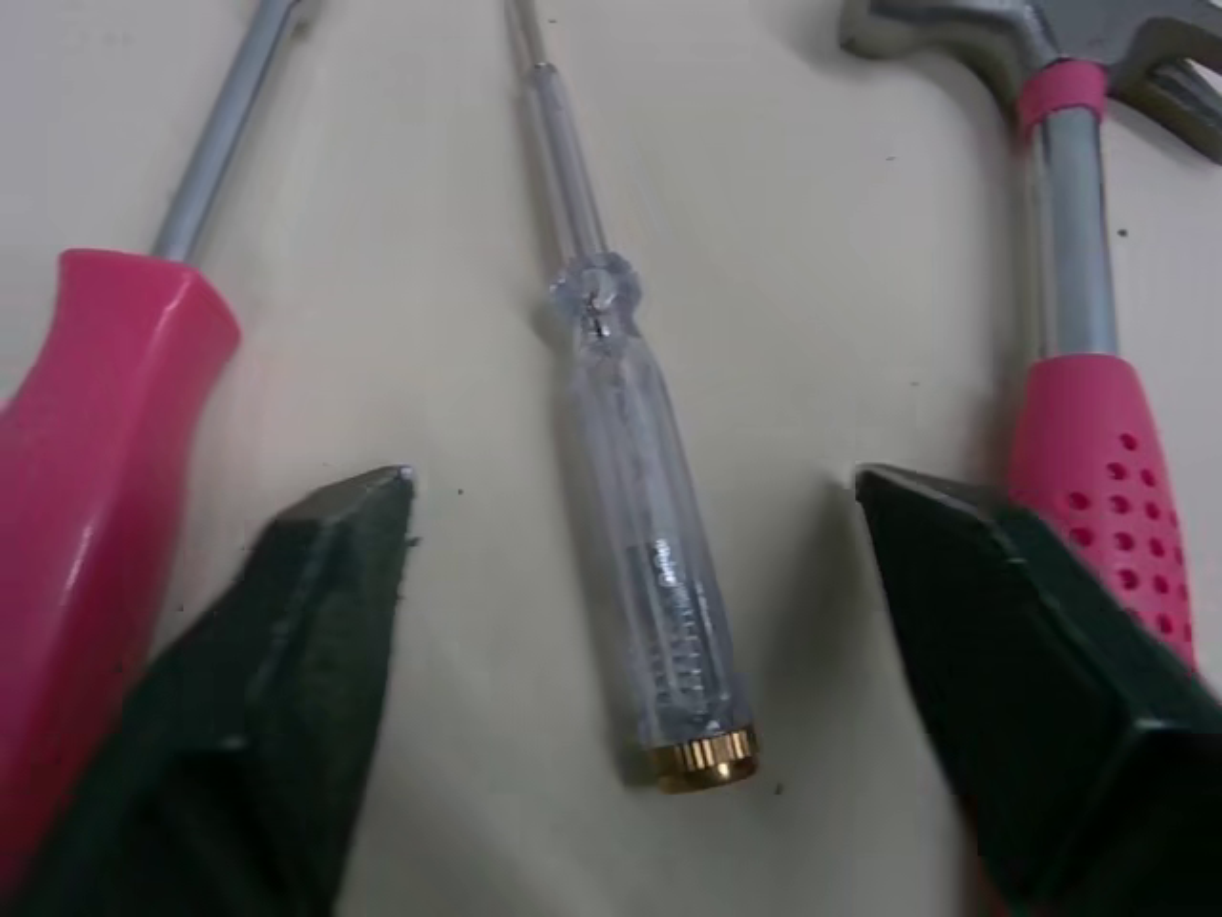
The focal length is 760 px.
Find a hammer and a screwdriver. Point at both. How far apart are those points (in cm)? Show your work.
Hammer: pixel (1089, 467), depth ~ 9.2 cm
Screwdriver: pixel (694, 715), depth ~ 8.7 cm
Offset across the image ~ 5.7 cm
Depth offset = 9.2 - 8.7 = 0.5 cm
Straight-line distance = sqrt(offset across the image**2 + depth offset**2) = sqrt(5.7**2 + 0.5**2) = 5.7 cm
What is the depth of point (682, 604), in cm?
9.1
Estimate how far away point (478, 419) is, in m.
0.102
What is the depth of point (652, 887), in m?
0.083
